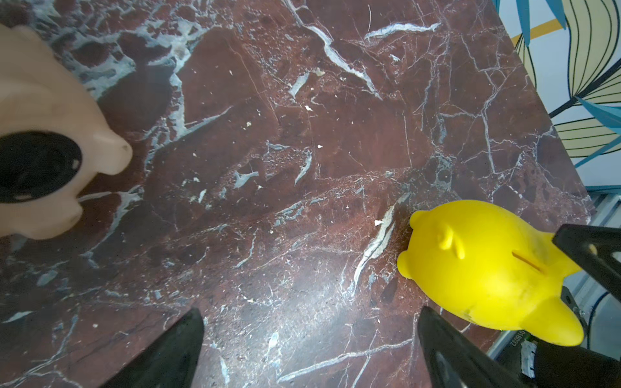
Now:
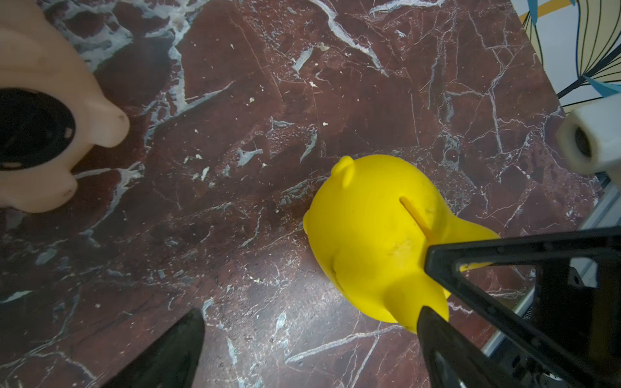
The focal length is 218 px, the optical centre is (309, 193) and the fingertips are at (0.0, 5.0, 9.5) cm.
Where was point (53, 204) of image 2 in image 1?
[59, 230]
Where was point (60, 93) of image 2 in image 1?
[69, 131]
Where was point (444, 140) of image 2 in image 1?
[436, 160]
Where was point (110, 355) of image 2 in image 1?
[106, 374]
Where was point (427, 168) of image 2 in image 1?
[420, 189]
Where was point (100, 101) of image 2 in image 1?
[106, 135]
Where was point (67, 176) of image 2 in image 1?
[73, 203]
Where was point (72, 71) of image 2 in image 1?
[81, 109]
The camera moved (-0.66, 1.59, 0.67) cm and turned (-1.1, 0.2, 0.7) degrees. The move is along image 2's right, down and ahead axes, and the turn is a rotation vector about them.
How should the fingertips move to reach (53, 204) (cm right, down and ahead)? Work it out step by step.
In image 1: (59, 230)
Lens distortion: small
With the camera's turn undone = (59, 230) rotated by (1.1, -0.2, -0.7) degrees = (58, 229)
Disparity in y = 229 − 204 = 25 px
Pixels from centre = 229 − 193 = 36 px
Depth = (focal length × move down − pixels from centre × move ahead) / disparity = (218 × 1.59 − 36 × 0.67) / 25 = (346.62 − 24.12) / 25 = 322.5 / 25 = 12.9 cm
Right of the camera = (x − centre x) × depth / focal length = (53 − 309) × 12.9 / 218 = -15.1 cm
Down from the camera = (y − centre y) × depth / focal length = (204 − 193) × 12.9 / 218 = 0.7 cm
Offset = (right, down, depth) − fingertips = (-15.1, 0.7, 12.9) − (0.0, 5.0, 9.5) = (-15.1, -4.3, 3.4) cm
Between the fingers? no
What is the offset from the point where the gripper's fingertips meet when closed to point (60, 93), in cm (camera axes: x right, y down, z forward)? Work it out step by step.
In image 1: (69, 131)
Lens distortion: small
With the camera's turn undone = (69, 131) rotated by (1.1, -0.2, -0.7) degrees = (65, 129)
Disparity in y = 129 − 93 = 36 px
Pixels from centre = 129 − 193 = -64 px
Depth = (focal length × move down − pixels from centre × move ahead) / disparity = (218 × 1.59 − (-64) × 0.67) / 36 = (346.62 − (-42.88)) / 36 = 389.5 / 36 = 10.8 cm
Right of the camera ≈ -12.4 cm
Down from the camera ≈ -4.7 cm
Offset = (right, down, depth) − fingertips = (-12.4, -4.7, 10.8) − (0.0, 5.0, 9.5) = (-12.4, -9.7, 1.3) cm
Between the fingers? no
